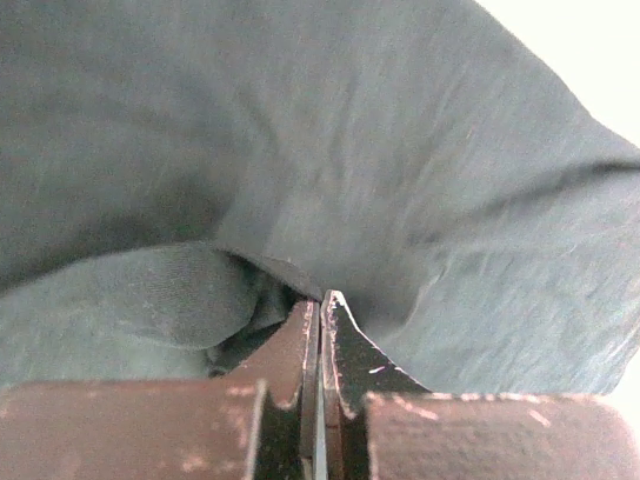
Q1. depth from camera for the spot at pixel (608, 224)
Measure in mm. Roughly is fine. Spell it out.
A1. Three hundred twenty-six millimetres.

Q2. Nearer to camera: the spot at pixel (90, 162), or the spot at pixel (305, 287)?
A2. The spot at pixel (90, 162).

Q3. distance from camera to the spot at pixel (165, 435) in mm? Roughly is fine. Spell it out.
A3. Thirty-two millimetres.

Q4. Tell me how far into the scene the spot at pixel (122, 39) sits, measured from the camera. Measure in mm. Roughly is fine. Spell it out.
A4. One hundred thirty-four millimetres.

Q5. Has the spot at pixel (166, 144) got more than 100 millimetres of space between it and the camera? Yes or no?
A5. Yes.

